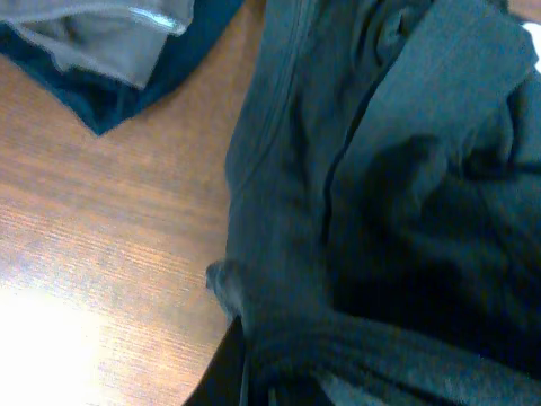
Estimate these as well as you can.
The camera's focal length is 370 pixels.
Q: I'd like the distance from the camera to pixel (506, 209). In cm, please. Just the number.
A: 20.3
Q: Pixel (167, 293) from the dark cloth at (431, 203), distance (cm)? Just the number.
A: 15.9
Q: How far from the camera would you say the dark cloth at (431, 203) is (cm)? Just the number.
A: 20.3
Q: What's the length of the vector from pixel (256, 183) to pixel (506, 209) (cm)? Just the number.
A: 13.9
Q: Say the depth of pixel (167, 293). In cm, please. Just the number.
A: 21.4
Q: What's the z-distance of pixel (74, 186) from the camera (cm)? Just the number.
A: 21.4
